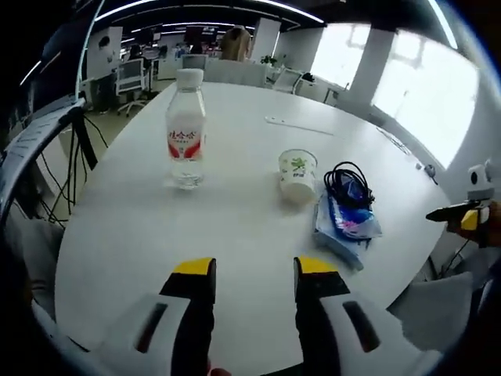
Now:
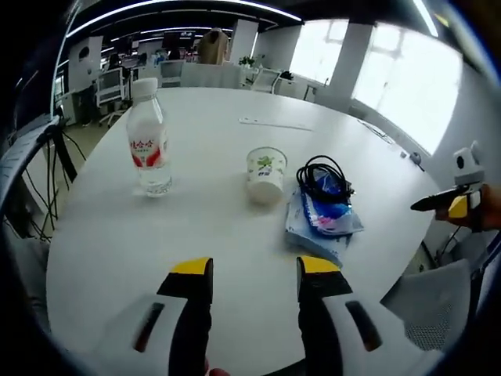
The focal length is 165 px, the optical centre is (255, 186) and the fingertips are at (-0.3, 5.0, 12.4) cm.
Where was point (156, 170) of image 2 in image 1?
[189, 162]
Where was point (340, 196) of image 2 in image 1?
[362, 202]
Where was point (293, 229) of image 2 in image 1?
[322, 230]
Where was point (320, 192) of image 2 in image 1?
[345, 196]
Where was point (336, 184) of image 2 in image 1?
[359, 190]
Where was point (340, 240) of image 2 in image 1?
[361, 244]
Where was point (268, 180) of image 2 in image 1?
[302, 181]
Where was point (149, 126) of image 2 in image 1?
[190, 118]
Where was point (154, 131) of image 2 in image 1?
[195, 123]
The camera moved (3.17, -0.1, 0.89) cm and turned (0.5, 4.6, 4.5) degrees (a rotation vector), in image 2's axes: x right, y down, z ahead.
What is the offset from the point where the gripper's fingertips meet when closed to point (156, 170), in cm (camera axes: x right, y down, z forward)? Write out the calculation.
Same point in image 1: (189, 162)
Lens distortion: too large to triangulate
Depth ≈ 19.6 cm
Right of the camera ≈ -13.6 cm
Down from the camera ≈ -2.2 cm
From the fingertips = (right, down, depth) - fingertips = (-13.6, -2.2, 19.6) - (-0.3, 5.0, 12.4) = (-13.3, -7.2, 7.2) cm
If I closed now, would that point be between the fingertips? no
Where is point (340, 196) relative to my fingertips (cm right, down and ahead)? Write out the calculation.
Same point in image 1: (362, 202)
Lens distortion: too large to triangulate
Depth ≈ 27.8 cm
Right of the camera ≈ 15.7 cm
Down from the camera ≈ 1.8 cm
From the fingertips = (right, down, depth) - fingertips = (15.7, 1.8, 27.8) - (-0.3, 5.0, 12.4) = (16.0, -3.2, 15.4) cm
If I closed now, would that point be between the fingertips? no
